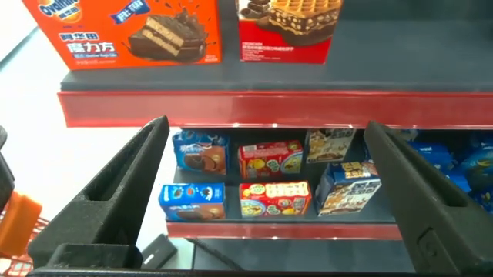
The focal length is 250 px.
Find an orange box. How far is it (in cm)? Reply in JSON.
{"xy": [112, 34], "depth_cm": 25.7}
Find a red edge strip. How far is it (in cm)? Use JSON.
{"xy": [298, 108], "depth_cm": 27.3}
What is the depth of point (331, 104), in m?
0.269
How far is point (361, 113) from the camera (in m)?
0.275
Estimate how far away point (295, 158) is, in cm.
65.7
